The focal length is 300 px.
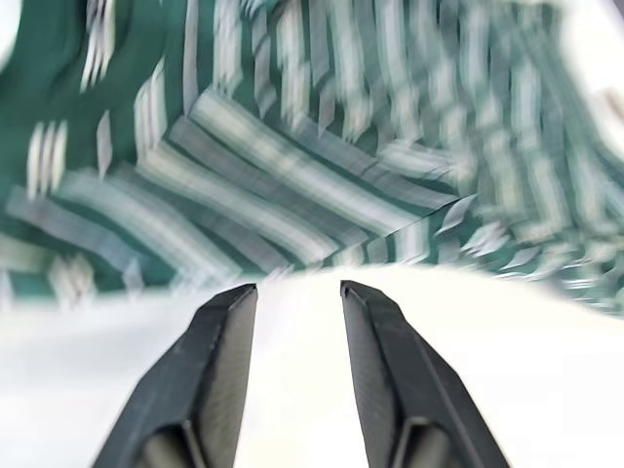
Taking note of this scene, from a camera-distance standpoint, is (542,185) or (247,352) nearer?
(247,352)

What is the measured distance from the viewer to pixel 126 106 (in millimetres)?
144

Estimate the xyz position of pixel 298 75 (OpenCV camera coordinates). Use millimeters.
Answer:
(-7, -116, 191)

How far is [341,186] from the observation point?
0.185 m

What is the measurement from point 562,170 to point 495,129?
2.45 inches

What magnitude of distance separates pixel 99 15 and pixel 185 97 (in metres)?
0.051

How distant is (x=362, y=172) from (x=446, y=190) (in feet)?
0.212

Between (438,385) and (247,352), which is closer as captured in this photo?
(438,385)

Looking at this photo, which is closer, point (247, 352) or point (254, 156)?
point (247, 352)

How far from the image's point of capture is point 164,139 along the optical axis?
0.158m

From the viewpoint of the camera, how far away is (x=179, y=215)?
155mm

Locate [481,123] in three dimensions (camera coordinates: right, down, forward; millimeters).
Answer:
(133, -103, 231)

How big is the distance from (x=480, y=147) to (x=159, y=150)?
8.66 inches

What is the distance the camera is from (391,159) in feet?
0.662

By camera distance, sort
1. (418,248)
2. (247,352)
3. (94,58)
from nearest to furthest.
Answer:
(247,352) → (94,58) → (418,248)

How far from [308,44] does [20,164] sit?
0.578ft

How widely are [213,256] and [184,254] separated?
14mm

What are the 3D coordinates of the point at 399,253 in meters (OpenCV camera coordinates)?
(0.059, -0.001, 0.194)

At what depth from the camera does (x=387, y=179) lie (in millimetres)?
197

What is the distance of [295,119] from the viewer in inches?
7.12

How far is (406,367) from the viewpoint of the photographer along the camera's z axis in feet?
0.198

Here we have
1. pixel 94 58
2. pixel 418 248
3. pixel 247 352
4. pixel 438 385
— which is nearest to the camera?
pixel 438 385

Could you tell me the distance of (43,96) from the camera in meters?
0.140
